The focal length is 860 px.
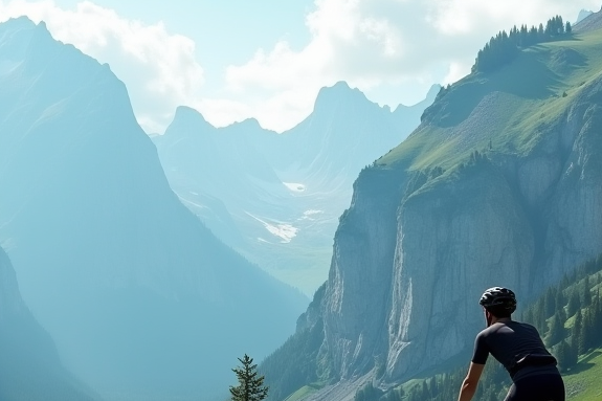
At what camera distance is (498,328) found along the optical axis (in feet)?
33.2

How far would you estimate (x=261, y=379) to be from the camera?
2087 inches

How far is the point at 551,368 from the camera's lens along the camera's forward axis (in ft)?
31.3

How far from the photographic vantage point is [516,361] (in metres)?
9.71

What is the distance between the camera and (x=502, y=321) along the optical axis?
34.3 ft
